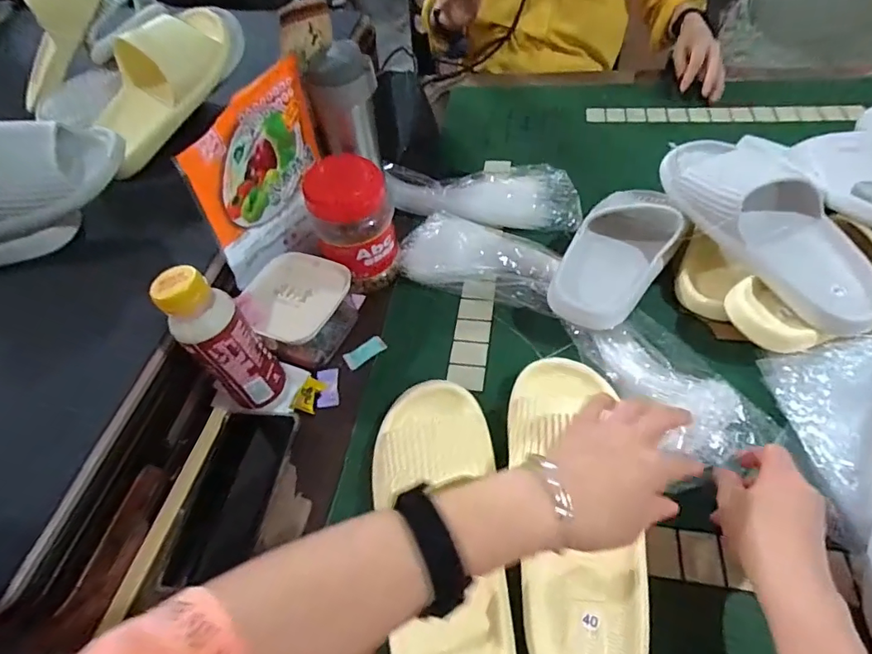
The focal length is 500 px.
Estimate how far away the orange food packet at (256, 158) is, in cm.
53.2
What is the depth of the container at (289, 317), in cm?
56.0
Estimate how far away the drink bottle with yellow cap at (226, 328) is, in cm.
45.9
